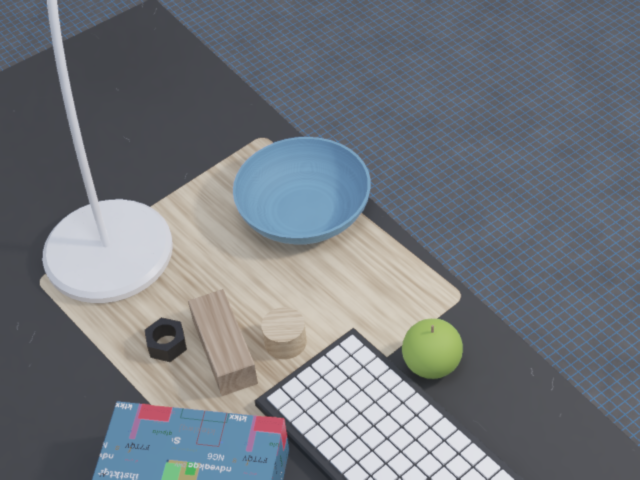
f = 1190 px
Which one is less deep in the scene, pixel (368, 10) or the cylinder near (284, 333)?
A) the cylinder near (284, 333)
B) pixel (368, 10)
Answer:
A
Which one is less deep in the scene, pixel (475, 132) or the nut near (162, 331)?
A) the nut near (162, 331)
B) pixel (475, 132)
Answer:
A
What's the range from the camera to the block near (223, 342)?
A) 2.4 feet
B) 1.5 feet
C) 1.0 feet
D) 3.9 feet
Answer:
D
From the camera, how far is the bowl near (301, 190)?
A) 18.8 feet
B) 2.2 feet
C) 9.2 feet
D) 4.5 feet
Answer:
D
